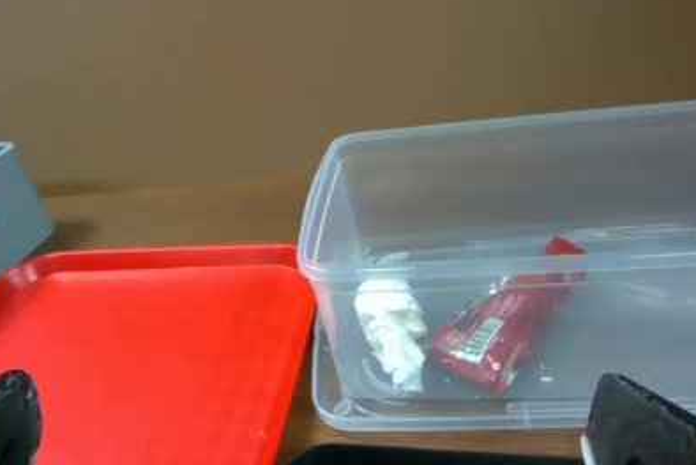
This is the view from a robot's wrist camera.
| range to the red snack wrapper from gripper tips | 0.21 meters. |
